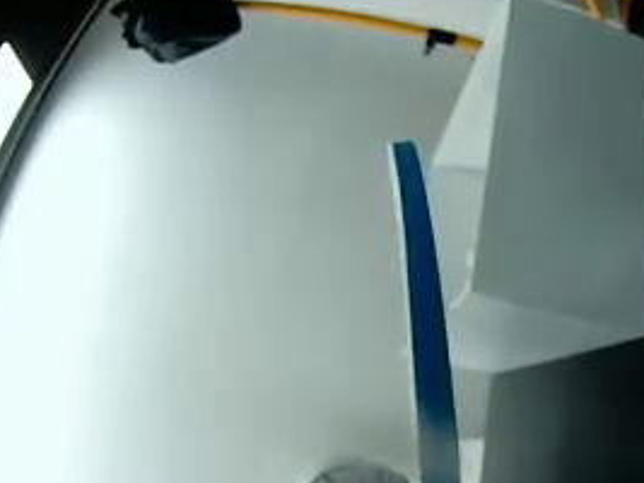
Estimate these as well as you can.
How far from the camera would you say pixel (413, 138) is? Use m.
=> 1.763 m
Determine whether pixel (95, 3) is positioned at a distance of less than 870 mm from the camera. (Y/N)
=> N
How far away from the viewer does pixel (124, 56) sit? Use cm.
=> 198.2 cm
